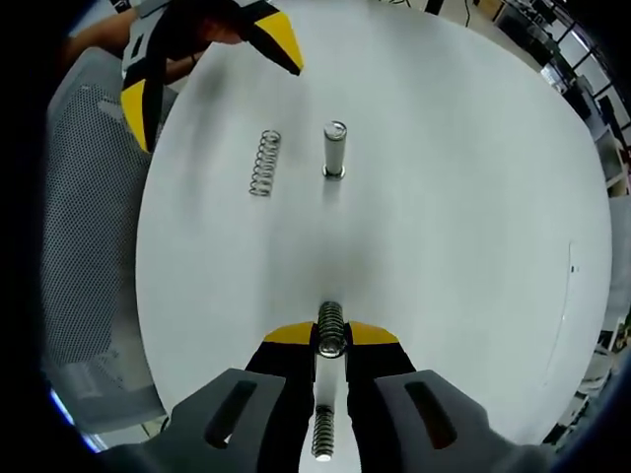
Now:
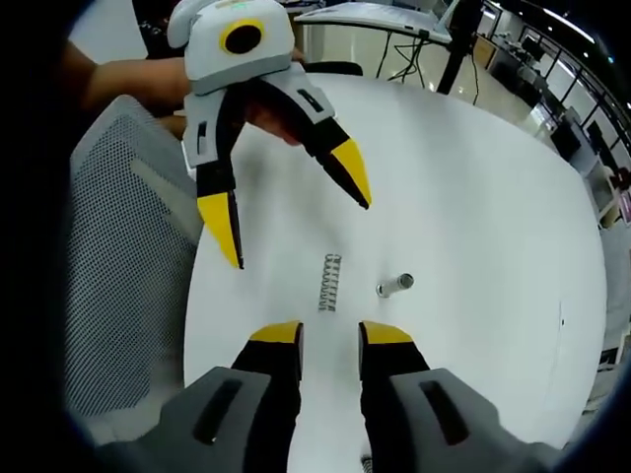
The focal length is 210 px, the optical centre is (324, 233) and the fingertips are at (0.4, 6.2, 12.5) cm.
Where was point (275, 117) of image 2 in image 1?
[221, 24]
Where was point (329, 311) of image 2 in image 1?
[263, 197]
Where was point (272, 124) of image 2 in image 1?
[220, 32]
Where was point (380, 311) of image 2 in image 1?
[326, 200]
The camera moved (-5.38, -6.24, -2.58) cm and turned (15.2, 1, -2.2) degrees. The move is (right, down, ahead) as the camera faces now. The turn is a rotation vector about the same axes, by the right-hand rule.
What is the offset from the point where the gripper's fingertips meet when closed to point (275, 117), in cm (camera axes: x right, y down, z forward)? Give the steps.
In image 1: (221, 24)
Lens distortion: too large to triangulate
Estimated depth ~ 14.0 cm
Right of the camera ~ -3.7 cm
Down from the camera ~ -8.9 cm
From the fingertips = (right, down, depth) - fingertips = (-3.7, -8.9, 14.0) - (0.4, 6.2, 12.5) = (-4.1, -15.1, 1.5) cm
Would the fingertips close on that exact spot? no
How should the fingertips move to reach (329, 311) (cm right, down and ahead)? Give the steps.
In image 1: (263, 197)
Lens distortion: small
With the camera's turn undone = (263, 197) rotated by (-15.2, -1, 2.2) degrees = (260, 251)
Parallax in x = 260 - 329 = -69 px
Pixels from centre = 260 - 324 = -64 px
Depth = (focal length * move right - pixels from centre * move ahead) / parallax = (210 * (-5.38) - (-64) * (-2.58)) / (-69) = (-1129.8 - 165.12) / (-69) = -1294.92 / (-69) = 18.8 cm
Right of the camera ~ 0.5 cm
Down from the camera ~ 7.3 cm
From the fingertips = (right, down, depth) - fingertips = (0.5, 7.3, 18.8) - (0.4, 6.2, 12.5) = (0.1, 1.1, 6.3) cm
Would the fingertips close on that exact spot? no
